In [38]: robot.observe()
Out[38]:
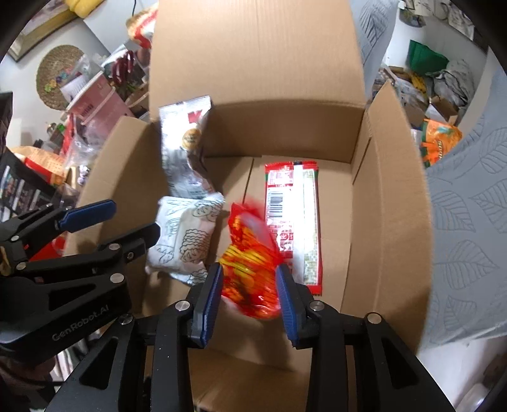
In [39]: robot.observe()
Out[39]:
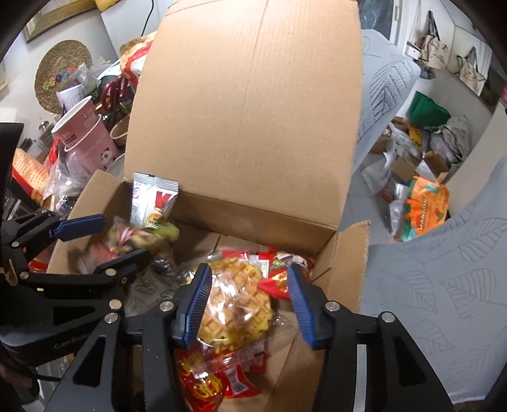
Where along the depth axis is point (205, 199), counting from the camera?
Its depth is about 16.7 cm.
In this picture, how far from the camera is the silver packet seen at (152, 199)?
Approximately 16.9 cm.
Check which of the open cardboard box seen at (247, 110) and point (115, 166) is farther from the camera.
Point (115, 166) lies farther out.
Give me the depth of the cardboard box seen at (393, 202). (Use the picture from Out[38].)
It's roughly 8.5 cm from the lens.
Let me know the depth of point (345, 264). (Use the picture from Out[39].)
The depth is 11.2 cm.
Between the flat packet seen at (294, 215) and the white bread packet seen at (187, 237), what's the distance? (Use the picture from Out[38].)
About 10.3 cm.
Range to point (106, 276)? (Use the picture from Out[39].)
Somewhere near 9.1 cm.
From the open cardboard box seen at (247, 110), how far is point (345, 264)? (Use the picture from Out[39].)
roughly 13.0 cm
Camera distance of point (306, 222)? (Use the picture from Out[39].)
Point (306, 222) sits about 14.5 cm away.
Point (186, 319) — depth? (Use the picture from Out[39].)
Looks like 6.9 cm.
